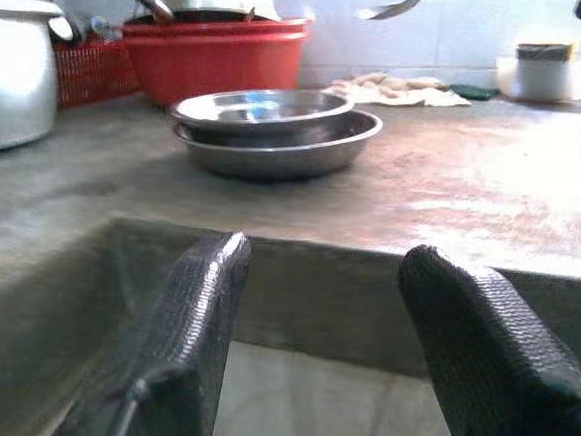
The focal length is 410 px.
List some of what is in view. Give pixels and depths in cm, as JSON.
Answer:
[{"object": "bowls", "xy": [276, 132], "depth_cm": 27.2}]

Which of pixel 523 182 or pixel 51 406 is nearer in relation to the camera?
pixel 51 406

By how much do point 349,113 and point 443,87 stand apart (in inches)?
15.87

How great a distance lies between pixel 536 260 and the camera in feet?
0.628

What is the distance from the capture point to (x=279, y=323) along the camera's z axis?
0.795 feet

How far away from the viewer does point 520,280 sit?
18.3cm

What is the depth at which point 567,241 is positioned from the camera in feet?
0.680

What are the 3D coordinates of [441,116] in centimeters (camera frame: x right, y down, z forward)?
(18.6, -12.5, 49.7)

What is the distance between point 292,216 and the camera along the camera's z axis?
24.3 centimetres

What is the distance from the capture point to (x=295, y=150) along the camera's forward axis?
0.259 metres

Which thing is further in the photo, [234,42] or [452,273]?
[234,42]

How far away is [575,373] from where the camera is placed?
57 mm

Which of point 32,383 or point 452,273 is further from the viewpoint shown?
point 32,383

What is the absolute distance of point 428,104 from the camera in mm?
569

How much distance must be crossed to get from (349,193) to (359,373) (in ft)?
0.376

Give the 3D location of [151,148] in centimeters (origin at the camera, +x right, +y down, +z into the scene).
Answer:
(-13.2, -6.6, 38.7)

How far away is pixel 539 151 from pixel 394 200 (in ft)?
0.613

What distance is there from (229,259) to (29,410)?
19.3cm
